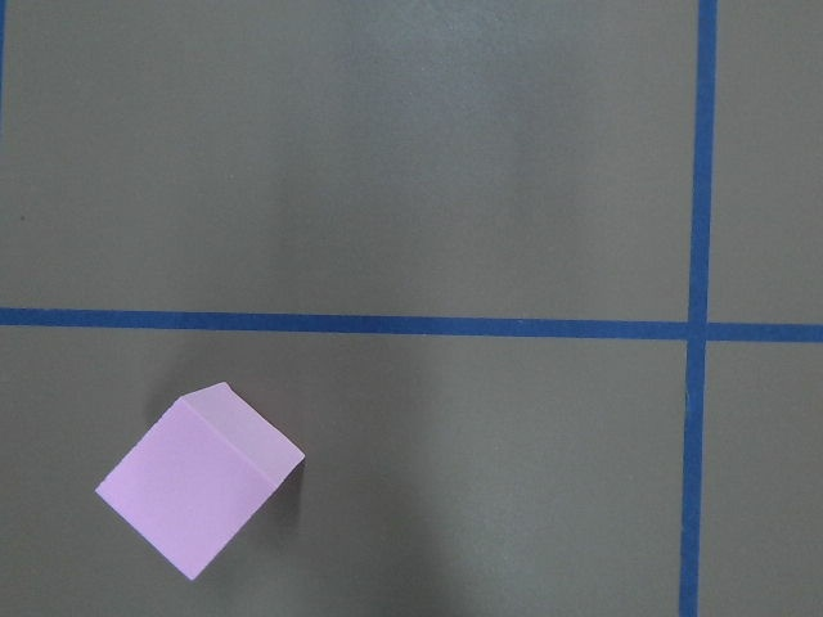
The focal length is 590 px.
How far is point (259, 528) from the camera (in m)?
0.35
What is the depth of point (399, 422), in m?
0.34
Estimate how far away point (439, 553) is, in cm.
34.4
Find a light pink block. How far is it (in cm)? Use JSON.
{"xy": [199, 480], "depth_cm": 26.7}
